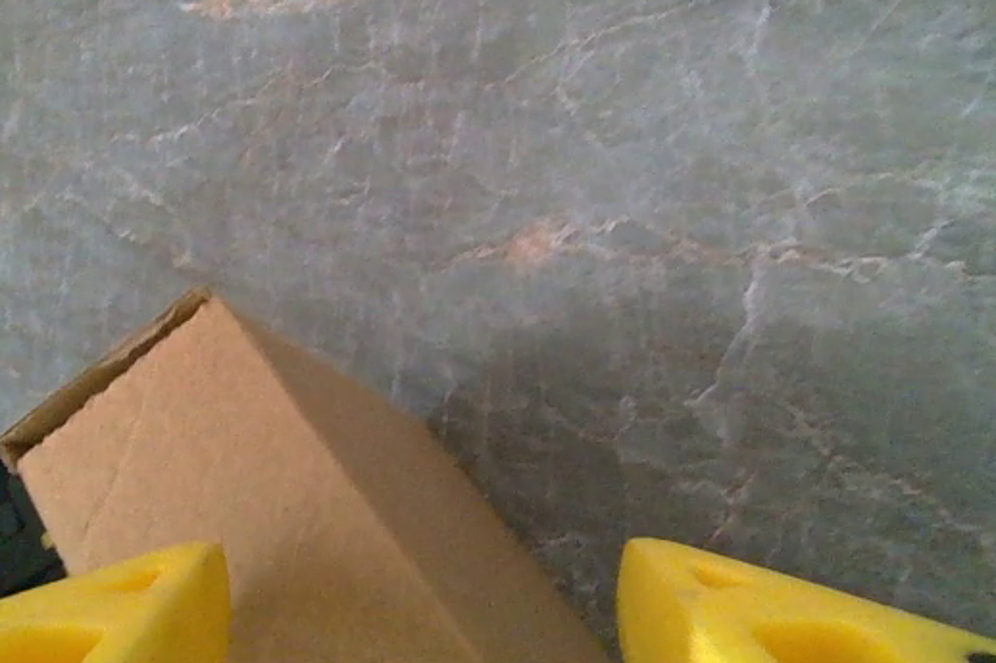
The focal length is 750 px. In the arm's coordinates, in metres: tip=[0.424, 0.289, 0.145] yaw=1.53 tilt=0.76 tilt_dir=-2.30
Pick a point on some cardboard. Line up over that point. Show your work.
Cardboard: pixel (400, 629)
Spot straight below the gripper: (436, 566)
Error right in the image ~ -0.004 m
Error up in the image ~ -0.008 m
Image right, in the arm's axes = (cos(yaw), sin(yaw)) = (cos(1.53), sin(1.53)) = (0.041, 0.999)
Image up, in the arm's axes = (-sin(yaw), cos(yaw)) = (-0.999, 0.041)
Move = error right * image right + error up * image up = -0.004 * (0.041, 0.999) + (-0.008) * (-0.999, 0.041) = (0.008, -0.004) m
Goal = tip + move = (0.424, 0.289) + (0.008, -0.004) = (0.432, 0.285) m
Length of the move = sqrt(0.008**2 + (-0.004)**2) = 0.009 m
Already lined up (within 0.02 m)? 0.009 < 0.02, so yes
